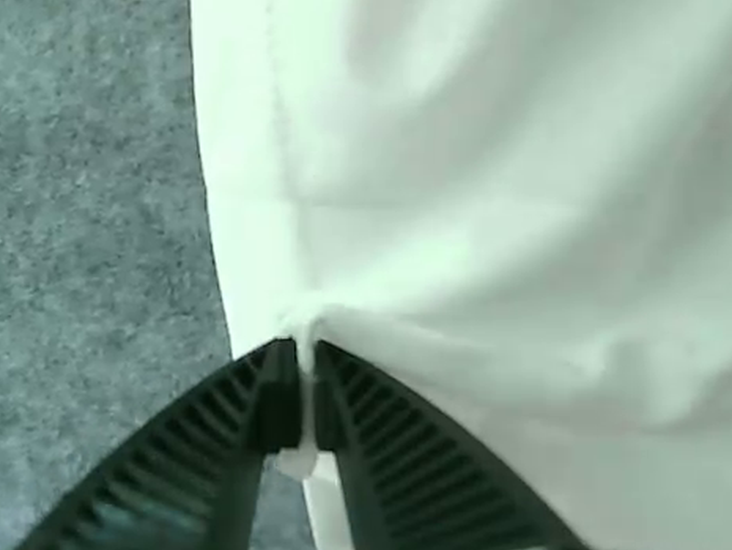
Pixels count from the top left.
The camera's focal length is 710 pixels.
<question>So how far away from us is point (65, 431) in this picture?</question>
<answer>The depth is 159 mm.</answer>
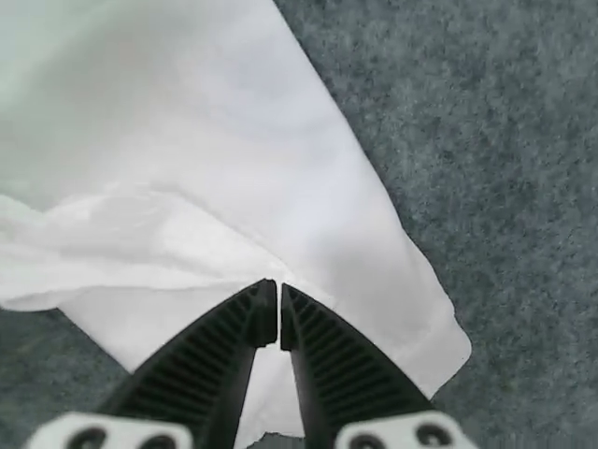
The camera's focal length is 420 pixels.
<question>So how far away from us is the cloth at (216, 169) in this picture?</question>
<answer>The depth is 163 mm.</answer>
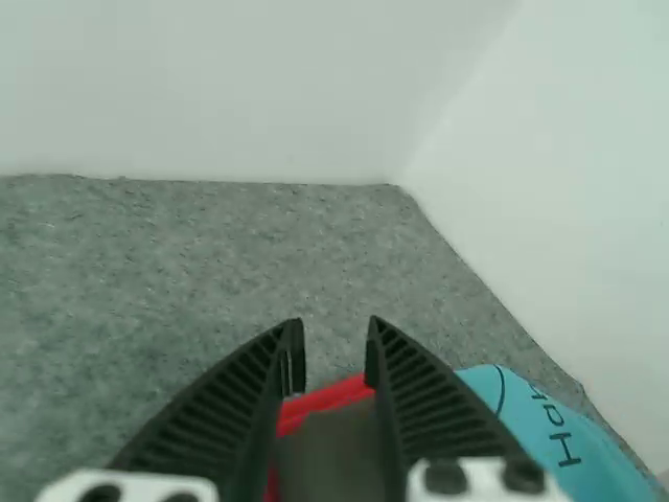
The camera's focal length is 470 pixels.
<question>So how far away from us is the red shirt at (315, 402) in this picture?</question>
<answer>The depth is 289 mm.</answer>
